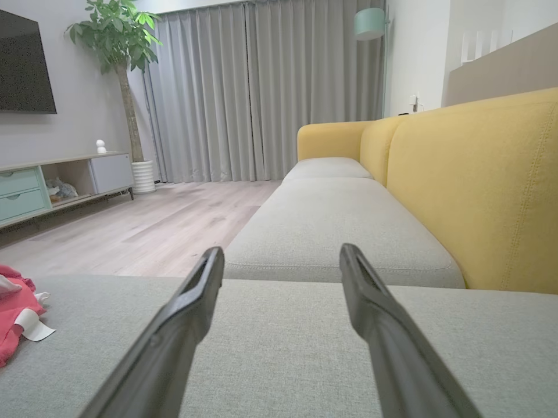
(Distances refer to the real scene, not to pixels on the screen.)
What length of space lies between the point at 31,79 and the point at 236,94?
2018 millimetres

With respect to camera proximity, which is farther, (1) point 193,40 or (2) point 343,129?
(1) point 193,40

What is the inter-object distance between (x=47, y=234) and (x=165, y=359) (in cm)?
256.4

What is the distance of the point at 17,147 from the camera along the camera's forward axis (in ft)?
7.26

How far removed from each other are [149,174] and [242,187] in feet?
3.47

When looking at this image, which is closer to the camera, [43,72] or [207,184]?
[43,72]

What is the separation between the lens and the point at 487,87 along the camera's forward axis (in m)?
1.18

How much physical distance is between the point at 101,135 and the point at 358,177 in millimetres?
2773

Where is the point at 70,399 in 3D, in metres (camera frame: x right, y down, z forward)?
(-0.200, 0.182, 0.254)

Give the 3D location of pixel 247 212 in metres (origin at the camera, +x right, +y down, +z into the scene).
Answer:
(-0.255, 0.033, 2.313)

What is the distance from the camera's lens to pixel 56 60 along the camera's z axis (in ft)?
8.41

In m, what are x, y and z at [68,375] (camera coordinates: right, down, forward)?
(-0.223, 0.176, 0.283)

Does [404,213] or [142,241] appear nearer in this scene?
[404,213]

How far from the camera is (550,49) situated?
2.730ft

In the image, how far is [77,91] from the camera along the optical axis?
9.079ft

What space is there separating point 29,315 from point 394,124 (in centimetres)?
164.6

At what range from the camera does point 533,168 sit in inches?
18.79

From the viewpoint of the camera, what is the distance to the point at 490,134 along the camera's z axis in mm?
588

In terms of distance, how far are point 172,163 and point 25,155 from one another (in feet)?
5.89

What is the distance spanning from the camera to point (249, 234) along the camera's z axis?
0.77 m

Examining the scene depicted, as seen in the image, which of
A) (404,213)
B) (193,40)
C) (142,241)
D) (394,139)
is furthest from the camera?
(193,40)

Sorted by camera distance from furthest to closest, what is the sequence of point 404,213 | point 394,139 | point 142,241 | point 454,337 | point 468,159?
point 142,241, point 394,139, point 404,213, point 468,159, point 454,337

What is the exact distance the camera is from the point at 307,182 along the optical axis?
57.30 inches
